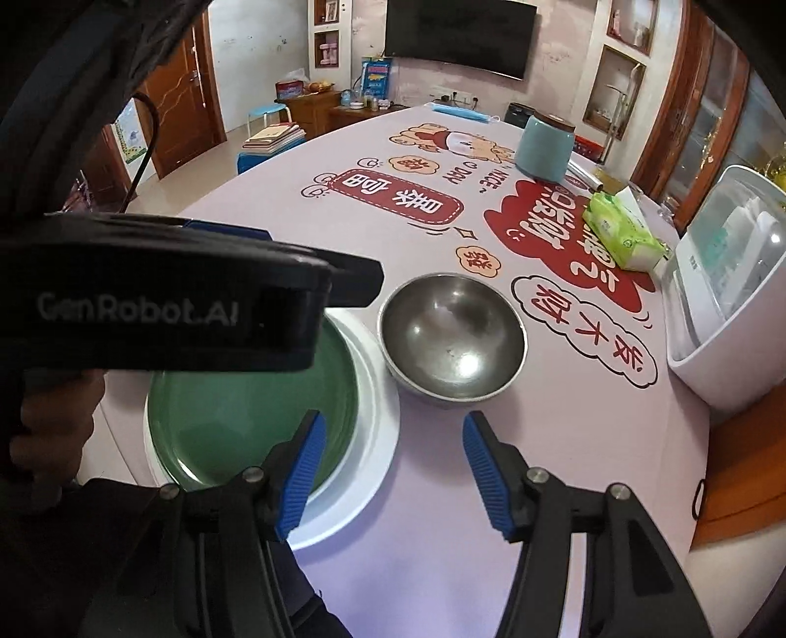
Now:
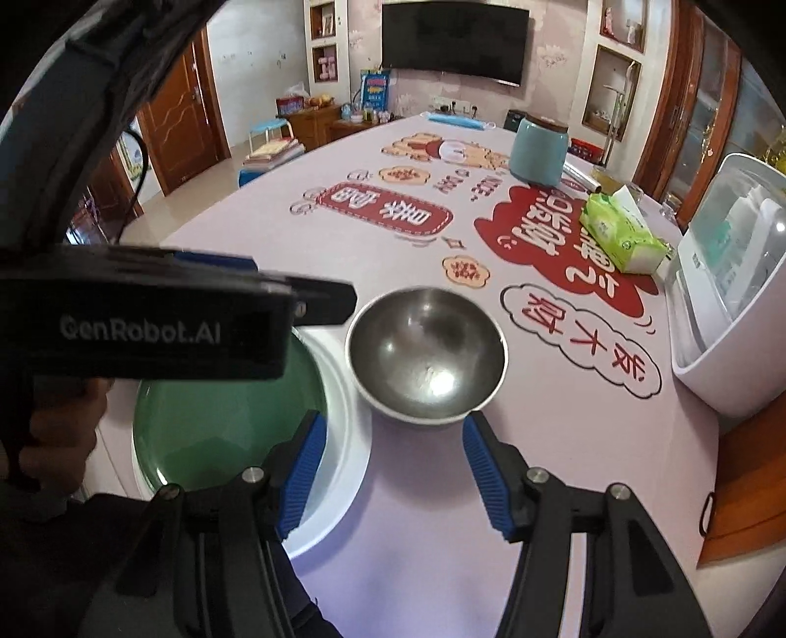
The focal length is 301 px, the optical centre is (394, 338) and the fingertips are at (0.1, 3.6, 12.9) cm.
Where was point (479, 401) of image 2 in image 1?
[501, 383]
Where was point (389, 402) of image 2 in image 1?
[419, 381]
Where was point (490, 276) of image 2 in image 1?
[501, 266]
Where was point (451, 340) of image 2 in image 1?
[475, 325]
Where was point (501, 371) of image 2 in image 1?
[521, 356]
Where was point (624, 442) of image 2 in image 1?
[624, 428]
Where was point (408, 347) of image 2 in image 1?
[435, 330]
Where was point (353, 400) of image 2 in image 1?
[380, 382]
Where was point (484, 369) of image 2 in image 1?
[506, 354]
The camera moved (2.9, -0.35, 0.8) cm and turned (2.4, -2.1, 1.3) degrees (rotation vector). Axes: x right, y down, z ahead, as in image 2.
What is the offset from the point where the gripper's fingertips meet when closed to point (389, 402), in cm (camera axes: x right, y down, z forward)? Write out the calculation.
Same point in image 1: (419, 381)
Lens distortion: small
Corrected for the turn = (419, 381) rotated by (-2.4, 2.1, -1.3) degrees = (431, 393)
Shift in x = 431 - 389 = 42 px
Pixels from centre = 431 - 394 = 37 px
Depth = (focal length * move right - pixels from centre * move ahead) / shift = (301 * 2.9 - 37 * 0.8) / 42 = (872.9 - 29.6) / 42 = 843.3 / 42 = 20.1 cm
Right of the camera = (x - centre x) * depth / focal length = (389 - 394) * 20.1 / 301 = -0.3 cm
Down from the camera = (y - centre y) * depth / focal length = (402 - 338) * 20.1 / 301 = 4.3 cm
From the fingertips = (right, down, depth) - fingertips = (-0.3, 4.3, 20.1) - (0.1, 3.6, 12.9) = (-0.4, 0.7, 7.2) cm
Between the fingers? no
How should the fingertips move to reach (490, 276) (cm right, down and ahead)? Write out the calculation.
Same point in image 1: (501, 266)
Lens distortion: too large to triangulate
Depth: about 32.5 cm
Right of the camera: about 10.9 cm
Down from the camera: about -7.0 cm
From the fingertips = (right, down, depth) - fingertips = (10.9, -7.0, 32.5) - (0.1, 3.6, 12.9) = (10.8, -10.6, 19.6) cm
Between the fingers? no
